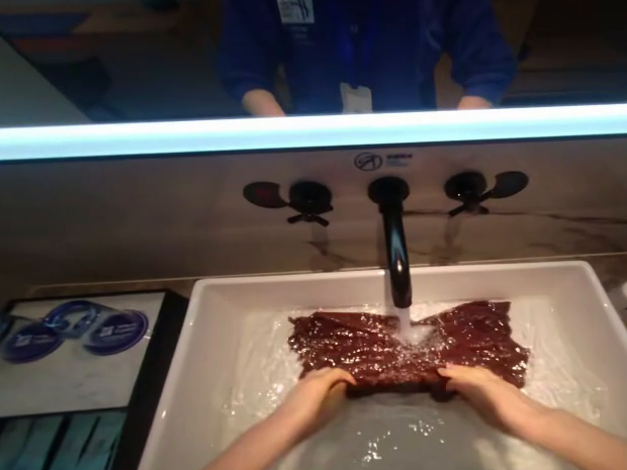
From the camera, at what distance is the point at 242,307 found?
22.86 inches

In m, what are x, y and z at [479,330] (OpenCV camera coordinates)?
(0.265, 0.205, 0.456)

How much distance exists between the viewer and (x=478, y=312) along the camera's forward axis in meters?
0.48

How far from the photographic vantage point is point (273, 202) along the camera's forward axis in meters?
0.47

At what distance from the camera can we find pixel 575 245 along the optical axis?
54.4 centimetres

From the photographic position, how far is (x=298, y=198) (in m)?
0.43

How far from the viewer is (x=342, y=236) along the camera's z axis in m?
0.57

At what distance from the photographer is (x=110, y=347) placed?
559mm

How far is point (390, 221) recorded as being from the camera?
0.39 m

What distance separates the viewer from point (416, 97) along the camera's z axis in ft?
2.31

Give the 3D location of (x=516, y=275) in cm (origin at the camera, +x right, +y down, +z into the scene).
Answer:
(36.9, 9.4, 51.8)

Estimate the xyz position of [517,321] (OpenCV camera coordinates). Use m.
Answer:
(0.346, 0.196, 0.470)

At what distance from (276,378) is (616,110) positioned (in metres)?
0.67
